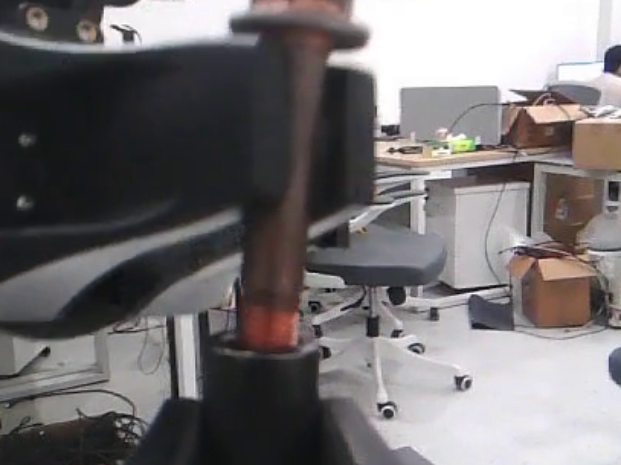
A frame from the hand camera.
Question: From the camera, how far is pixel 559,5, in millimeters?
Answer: Around 4842 mm.

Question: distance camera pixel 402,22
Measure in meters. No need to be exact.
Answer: Around 4.51 m.

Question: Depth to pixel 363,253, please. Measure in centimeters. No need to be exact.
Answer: Around 258 cm.

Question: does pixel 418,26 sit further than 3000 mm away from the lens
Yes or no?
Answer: Yes.

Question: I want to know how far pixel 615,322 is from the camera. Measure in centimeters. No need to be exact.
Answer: Around 311 cm.

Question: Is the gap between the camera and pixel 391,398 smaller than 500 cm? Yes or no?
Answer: Yes.

